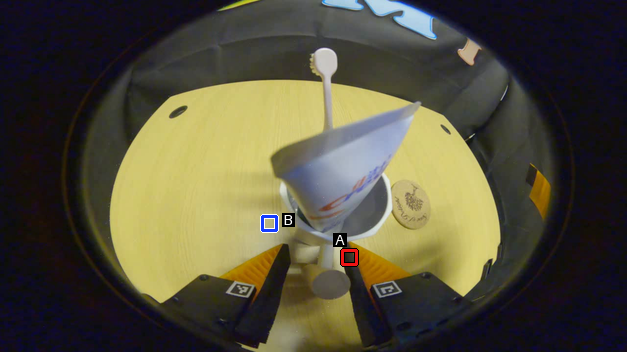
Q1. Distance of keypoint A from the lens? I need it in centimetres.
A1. 11.0cm.

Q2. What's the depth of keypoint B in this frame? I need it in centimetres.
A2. It's roughly 21.0cm from the lens.

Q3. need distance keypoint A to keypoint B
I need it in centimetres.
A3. I'd say 13.7cm.

